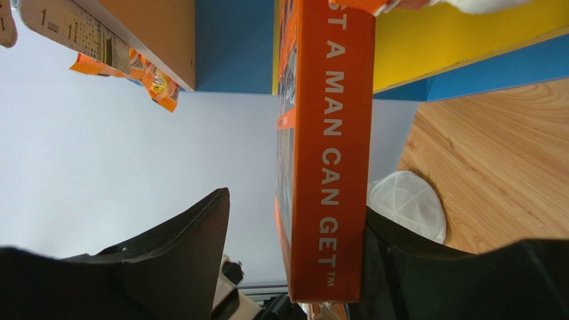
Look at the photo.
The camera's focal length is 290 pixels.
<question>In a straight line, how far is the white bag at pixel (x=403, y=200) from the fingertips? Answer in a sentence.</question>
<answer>Measured at the fingertips, my distance to the white bag at pixel (x=403, y=200) is 420 millimetres.</answer>
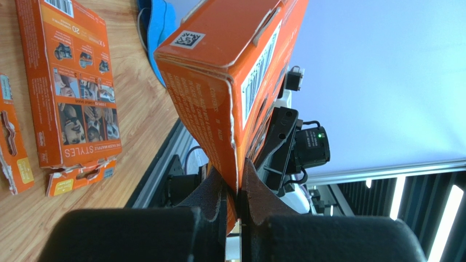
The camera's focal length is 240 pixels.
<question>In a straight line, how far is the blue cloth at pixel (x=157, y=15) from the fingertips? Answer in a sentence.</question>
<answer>Measured at the fingertips, my distance to the blue cloth is 437 millimetres.</answer>
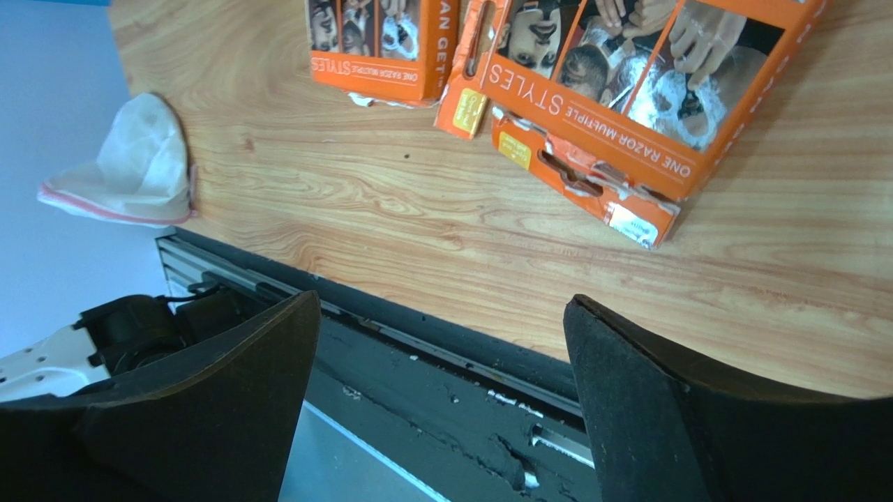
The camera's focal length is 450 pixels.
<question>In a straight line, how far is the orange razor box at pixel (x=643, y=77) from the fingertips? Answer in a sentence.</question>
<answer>Measured at the fingertips, my distance to the orange razor box at pixel (x=643, y=77) is 104 millimetres.</answer>
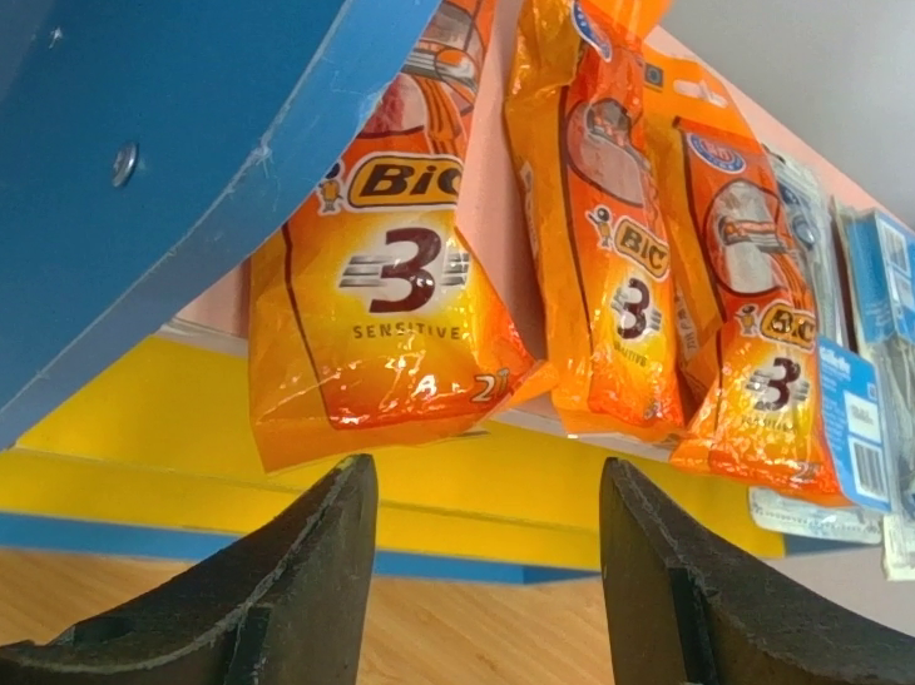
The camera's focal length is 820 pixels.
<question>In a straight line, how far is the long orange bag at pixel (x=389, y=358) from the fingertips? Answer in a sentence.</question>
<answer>Measured at the fingertips, my distance to the long orange bag at pixel (x=389, y=358) is 40 millimetres.</answer>
